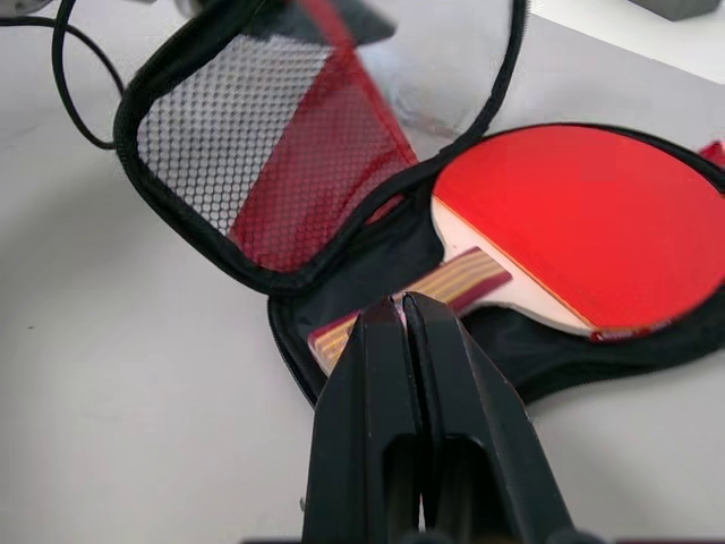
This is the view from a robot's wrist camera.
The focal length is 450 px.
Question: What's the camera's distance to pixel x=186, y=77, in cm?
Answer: 15.8 cm

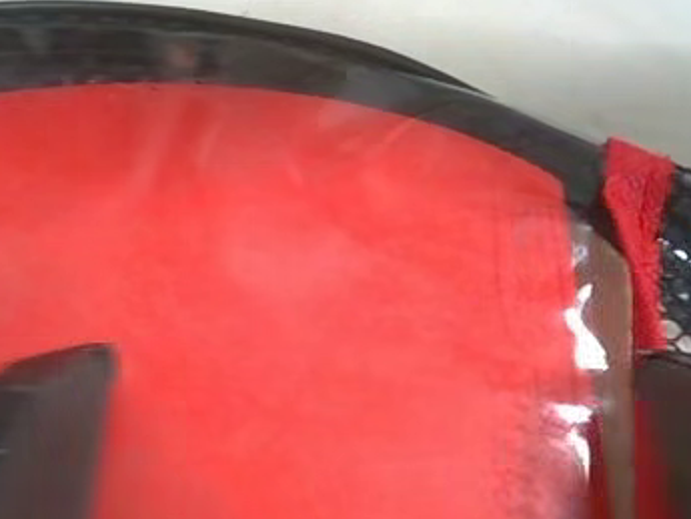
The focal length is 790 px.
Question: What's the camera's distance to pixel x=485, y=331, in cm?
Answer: 12.0 cm

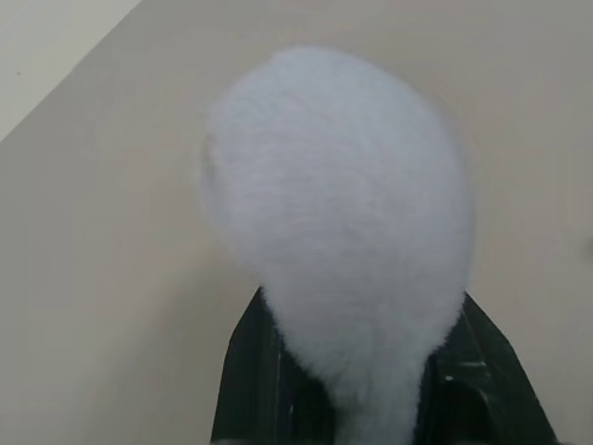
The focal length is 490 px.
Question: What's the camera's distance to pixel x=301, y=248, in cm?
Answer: 6.4 cm

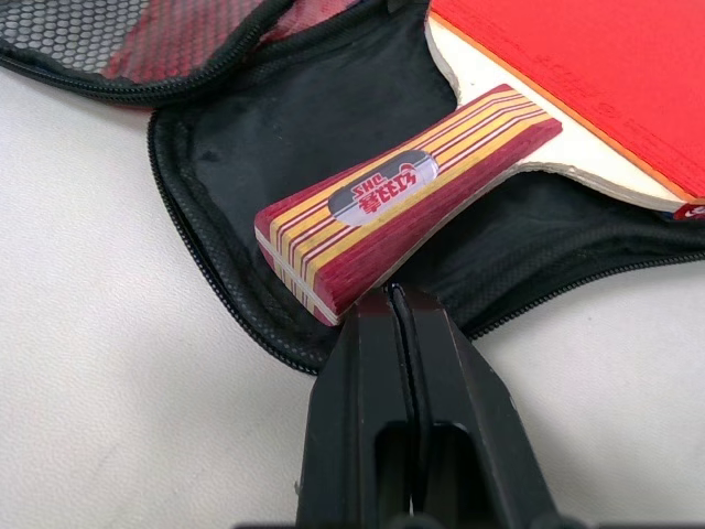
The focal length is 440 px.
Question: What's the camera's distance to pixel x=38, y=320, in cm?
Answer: 11.2 cm

